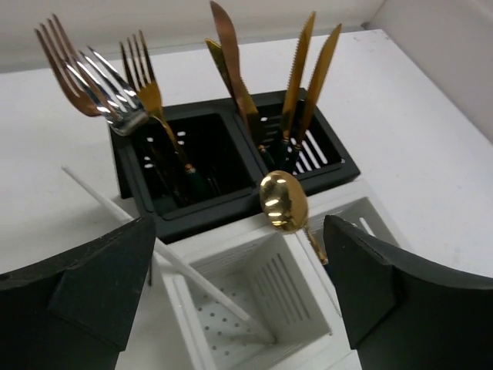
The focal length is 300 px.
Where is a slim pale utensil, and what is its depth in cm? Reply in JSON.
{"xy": [264, 335], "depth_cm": 27.3}
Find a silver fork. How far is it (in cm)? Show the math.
Pixel: (124, 112)
Edge pixels: (92, 101), (122, 79)
Size in the image = √((122 - 92)² + (101 - 79)²) = 37 px
Real size ≈ 2.5 cm
Distance from the camera = focal length · real size / size in the image = 300 · 2.5 / 37 = 20.3 cm
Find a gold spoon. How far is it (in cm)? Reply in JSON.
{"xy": [283, 196], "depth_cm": 21.1}
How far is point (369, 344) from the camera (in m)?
0.093
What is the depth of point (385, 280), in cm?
8.1
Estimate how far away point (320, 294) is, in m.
0.199
